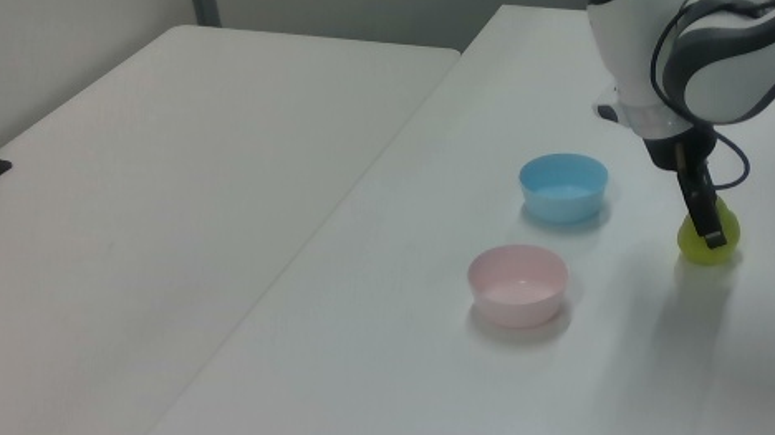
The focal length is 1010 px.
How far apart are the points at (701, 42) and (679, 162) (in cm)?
21.5
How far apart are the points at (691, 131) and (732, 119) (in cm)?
14.6
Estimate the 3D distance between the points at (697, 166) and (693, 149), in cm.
2.4
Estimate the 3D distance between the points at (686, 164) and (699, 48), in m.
0.22
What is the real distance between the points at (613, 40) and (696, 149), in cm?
16.9
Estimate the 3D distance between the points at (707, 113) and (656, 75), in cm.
10.8
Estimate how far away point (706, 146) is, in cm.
109.4
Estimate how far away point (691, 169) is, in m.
1.10
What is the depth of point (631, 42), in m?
0.99
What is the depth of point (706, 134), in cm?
108.9
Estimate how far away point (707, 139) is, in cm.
109.3
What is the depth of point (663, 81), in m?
1.03
